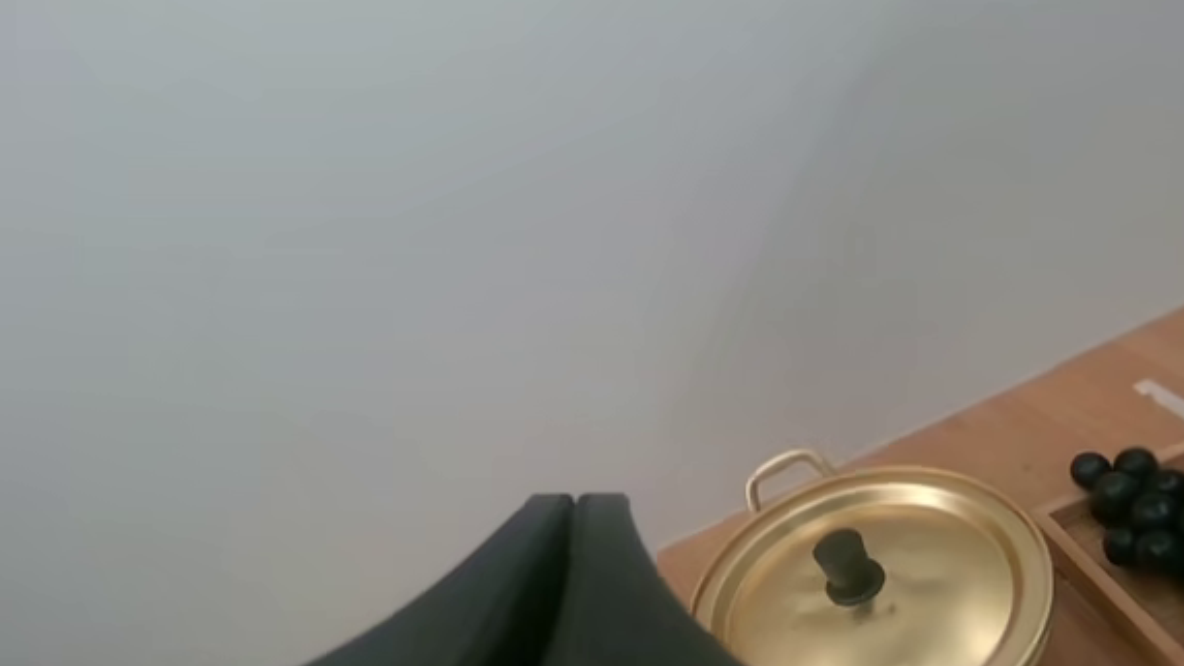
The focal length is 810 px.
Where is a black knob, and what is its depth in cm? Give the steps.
Pixel: (856, 578)
Endpoints: (824, 536), (867, 599)
Apparent size = √((867 - 824)² + (599 - 536)²) = 76 px
True size ≈ 3.3 cm
Depth = focal length · true size / apparent size = 810 · 3.3 / 76 = 35.2 cm
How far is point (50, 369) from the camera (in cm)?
48.3
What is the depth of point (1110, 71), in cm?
50.7
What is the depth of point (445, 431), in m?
0.534
